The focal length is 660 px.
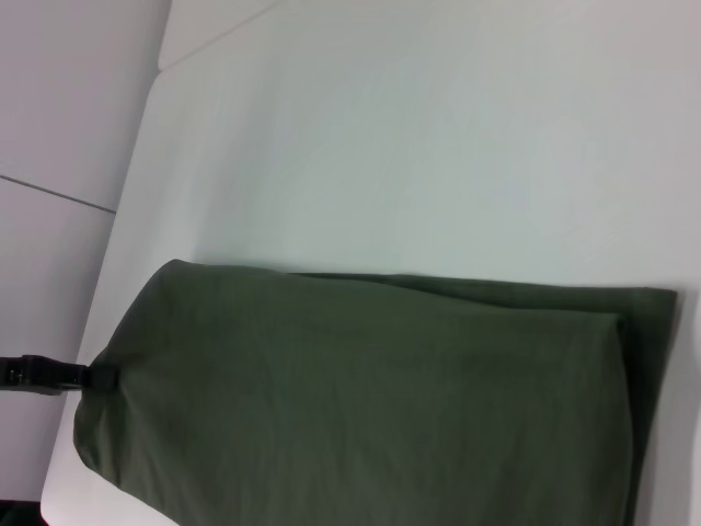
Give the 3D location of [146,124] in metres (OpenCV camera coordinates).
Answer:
(-0.290, -0.195, 0.919)

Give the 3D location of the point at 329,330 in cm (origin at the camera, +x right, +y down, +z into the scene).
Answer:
(-1.8, 4.3, 43.9)

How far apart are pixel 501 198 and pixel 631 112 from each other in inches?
3.03

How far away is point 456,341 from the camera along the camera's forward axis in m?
0.354

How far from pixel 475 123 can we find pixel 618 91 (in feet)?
0.292

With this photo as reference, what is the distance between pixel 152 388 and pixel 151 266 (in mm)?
218

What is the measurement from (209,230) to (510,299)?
0.401 meters

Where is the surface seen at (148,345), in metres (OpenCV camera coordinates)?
(-0.190, 0.073, 0.610)

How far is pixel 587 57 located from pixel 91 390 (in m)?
0.524

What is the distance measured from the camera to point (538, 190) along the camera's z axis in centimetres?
33.9

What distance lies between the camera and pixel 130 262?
82.5 cm

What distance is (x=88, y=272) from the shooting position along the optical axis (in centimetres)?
92.7

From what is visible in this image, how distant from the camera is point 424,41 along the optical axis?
44.7 centimetres

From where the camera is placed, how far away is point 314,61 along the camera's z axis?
557 mm

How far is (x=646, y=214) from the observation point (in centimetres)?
29.1

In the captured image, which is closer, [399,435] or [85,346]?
[399,435]

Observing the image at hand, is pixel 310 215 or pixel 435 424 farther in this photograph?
pixel 310 215

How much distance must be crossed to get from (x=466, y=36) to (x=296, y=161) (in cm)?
18.6

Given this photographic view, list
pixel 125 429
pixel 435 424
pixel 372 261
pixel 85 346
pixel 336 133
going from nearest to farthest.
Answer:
pixel 435 424
pixel 372 261
pixel 336 133
pixel 125 429
pixel 85 346

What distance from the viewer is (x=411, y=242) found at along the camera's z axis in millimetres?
405

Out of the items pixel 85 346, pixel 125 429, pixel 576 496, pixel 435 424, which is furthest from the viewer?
pixel 85 346

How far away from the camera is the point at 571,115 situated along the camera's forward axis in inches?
13.21
